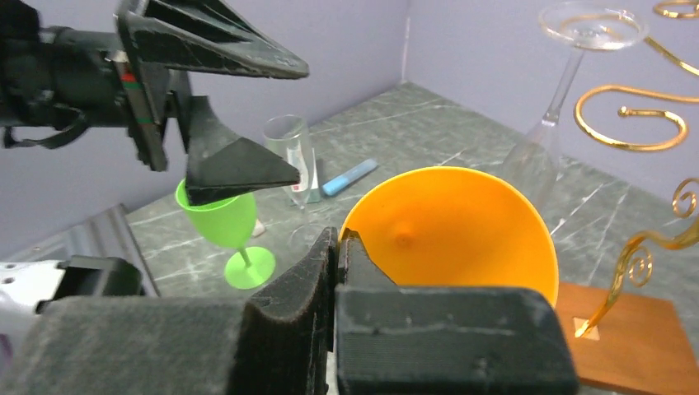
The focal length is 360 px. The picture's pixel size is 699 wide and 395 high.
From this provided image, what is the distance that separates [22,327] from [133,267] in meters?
0.098

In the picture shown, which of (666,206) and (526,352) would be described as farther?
(666,206)

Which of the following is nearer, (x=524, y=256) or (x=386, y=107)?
(x=524, y=256)

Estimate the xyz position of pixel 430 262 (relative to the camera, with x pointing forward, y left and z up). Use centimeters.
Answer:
(18.1, -3.8, -3.4)

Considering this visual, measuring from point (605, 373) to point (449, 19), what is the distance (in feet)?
2.245

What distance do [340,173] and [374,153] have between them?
8.6 centimetres

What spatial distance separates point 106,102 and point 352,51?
25.92 inches

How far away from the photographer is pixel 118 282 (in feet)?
1.201

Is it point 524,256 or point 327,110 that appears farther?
point 327,110

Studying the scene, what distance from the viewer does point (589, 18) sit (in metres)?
0.264

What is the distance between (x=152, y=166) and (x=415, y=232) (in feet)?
0.558

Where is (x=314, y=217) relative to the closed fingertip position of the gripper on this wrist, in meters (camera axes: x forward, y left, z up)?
(0.444, 0.063, -0.018)

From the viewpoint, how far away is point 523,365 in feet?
0.098

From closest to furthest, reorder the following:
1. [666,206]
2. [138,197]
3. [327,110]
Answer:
[666,206] → [138,197] → [327,110]

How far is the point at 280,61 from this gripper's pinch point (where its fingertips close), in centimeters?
10.2

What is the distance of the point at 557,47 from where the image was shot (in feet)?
2.010

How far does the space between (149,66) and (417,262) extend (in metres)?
0.165

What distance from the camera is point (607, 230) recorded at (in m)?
0.542

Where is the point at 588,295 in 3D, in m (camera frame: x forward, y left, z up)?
(0.446, -0.292, -0.126)

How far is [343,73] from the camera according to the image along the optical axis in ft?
2.639

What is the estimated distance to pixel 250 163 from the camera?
0.257 meters

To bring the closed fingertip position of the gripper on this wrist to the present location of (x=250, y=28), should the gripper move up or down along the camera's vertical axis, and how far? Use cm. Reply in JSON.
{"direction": "up", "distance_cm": 11.1}

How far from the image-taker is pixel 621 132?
593 mm

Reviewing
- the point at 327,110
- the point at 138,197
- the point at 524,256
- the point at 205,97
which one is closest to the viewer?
the point at 524,256

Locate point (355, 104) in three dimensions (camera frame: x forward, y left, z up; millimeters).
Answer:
(876, 1, 223)

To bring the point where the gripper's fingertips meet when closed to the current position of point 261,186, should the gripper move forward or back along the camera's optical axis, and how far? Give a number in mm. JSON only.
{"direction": "forward", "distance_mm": 101}

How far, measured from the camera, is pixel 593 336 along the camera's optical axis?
1.341 feet
